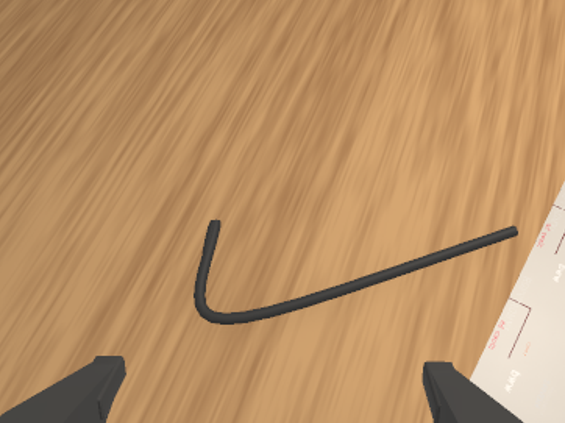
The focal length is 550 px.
what correction lines the end effector up with the surface at (150, 159)? horizontal and vertical
I need it in cm. Answer in a sentence.
Answer: It needs 10.0 centimeters to the left and 0.1 centimeters up.
What planar move lines the claw up with the surface at (422, 7), no forward motion (cm)? Answer in a sentence.
Answer: Jog 9.9 centimeters to the right and 9.7 centimeters up.
How much farther forward along the gripper's axis is the surface at (422, 7) than the fingertips (cm)? Tell me briefly.
Answer: 35.1 centimeters in the pointing direction.
Find the depth of the surface at (150, 159). I need it in cm. Answer in a sentence.
Answer: I'd say 37.7 centimeters.
